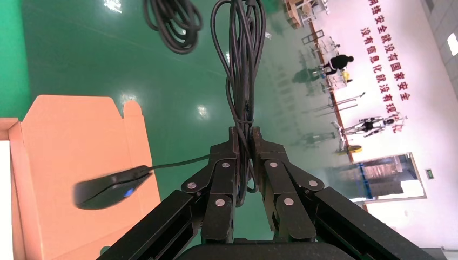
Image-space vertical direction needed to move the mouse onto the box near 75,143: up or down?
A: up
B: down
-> A
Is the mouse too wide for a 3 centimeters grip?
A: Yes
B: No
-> A
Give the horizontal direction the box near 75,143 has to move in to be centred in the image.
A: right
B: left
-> A
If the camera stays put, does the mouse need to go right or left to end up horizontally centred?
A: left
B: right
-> B
